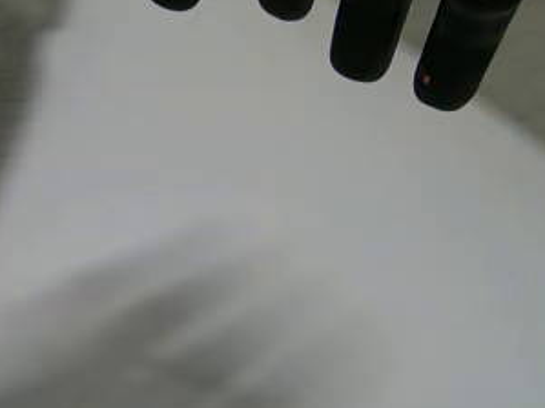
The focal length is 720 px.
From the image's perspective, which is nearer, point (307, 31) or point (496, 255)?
point (496, 255)

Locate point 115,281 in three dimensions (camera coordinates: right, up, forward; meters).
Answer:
(-0.058, -0.029, 0.260)

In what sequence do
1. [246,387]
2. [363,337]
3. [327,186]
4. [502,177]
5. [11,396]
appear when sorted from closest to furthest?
[11,396] < [246,387] < [363,337] < [327,186] < [502,177]

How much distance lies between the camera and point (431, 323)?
0.35 metres

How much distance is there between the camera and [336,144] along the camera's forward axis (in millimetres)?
463

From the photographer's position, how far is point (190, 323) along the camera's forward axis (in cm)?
26.5

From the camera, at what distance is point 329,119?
19.33 inches

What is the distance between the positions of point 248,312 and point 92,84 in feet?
0.51

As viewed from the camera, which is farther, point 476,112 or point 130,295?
point 476,112

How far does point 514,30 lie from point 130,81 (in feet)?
1.28

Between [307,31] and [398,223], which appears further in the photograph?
[307,31]

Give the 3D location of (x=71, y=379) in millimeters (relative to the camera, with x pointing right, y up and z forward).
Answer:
(-63, -55, 216)

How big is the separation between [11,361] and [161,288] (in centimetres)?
7.5

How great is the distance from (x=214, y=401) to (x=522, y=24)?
512mm

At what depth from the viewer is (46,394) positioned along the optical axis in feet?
0.68

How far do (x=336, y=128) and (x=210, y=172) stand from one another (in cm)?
14.7

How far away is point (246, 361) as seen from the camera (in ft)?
0.87

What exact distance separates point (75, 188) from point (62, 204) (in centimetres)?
1.4

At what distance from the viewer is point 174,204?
319 millimetres

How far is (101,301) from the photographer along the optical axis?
0.25 meters

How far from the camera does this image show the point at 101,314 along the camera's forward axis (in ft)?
0.80

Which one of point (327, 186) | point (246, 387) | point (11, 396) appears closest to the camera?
point (11, 396)

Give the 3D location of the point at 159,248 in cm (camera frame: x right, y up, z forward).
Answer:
(-4.6, -1.8, 29.0)
